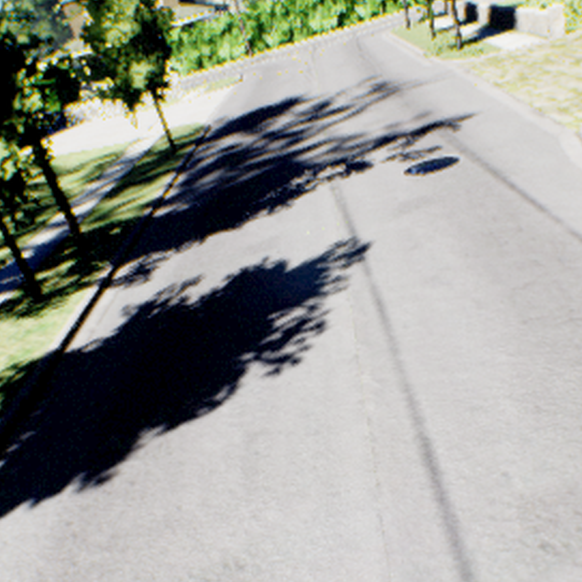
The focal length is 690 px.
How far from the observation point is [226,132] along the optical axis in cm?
2578

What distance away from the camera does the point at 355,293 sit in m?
9.24

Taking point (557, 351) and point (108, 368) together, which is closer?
point (557, 351)

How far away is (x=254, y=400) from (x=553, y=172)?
6.91 m

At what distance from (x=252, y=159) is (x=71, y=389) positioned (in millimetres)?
11717

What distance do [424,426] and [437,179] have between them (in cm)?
771

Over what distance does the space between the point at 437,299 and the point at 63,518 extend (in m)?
4.82

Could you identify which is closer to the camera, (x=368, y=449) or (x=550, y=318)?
(x=368, y=449)

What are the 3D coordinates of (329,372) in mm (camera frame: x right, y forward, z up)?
(444, 7470, -923)

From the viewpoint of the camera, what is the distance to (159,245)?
1439cm

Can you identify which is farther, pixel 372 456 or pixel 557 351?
pixel 557 351

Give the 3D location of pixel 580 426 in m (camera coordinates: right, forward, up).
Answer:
(2.39, 5.39, -1.12)

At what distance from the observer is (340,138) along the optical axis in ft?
61.7

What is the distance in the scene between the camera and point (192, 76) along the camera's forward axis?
5610 cm

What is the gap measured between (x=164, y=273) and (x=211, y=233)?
1881 millimetres

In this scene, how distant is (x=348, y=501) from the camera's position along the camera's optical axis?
5410 mm

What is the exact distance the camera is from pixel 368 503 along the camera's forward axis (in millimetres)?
5314

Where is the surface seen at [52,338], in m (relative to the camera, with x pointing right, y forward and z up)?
(-3.62, 10.85, -0.79)

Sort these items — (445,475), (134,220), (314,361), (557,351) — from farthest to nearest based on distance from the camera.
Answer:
(134,220)
(314,361)
(557,351)
(445,475)

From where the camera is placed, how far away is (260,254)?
469 inches

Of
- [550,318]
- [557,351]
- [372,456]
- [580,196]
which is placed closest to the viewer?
[372,456]

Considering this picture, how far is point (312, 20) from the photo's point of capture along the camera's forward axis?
5577cm

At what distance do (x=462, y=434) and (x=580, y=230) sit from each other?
443 cm
